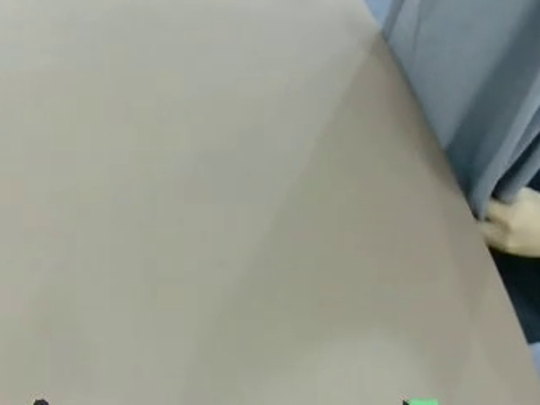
- How much more remote from the camera is the spot at column 333, row 77 than the spot at column 448, row 337 in millimetres? Just the number.
= 81
- Say the depth of the spot at column 288, row 253. Measure in millimetres. Just the number.
= 509
- depth from camera for the spot at column 134, row 230
Measure in millimetres. Just the number.
= 470
- Find the real distance, not the image one, between the spot at column 134, row 230 and the spot at column 59, row 176. Measure in millimetres. Just the number.
= 75
- which is nearer, the spot at column 313, row 0 or the spot at column 59, row 176
= spot at column 59, row 176
- Work out how far the spot at column 333, row 77 is from the spot at column 313, row 0. Measure in millimetres. Just the number.
= 107
- How much distance separates the camera from the spot at column 432, row 79 in millimetres? Just the number.
= 614
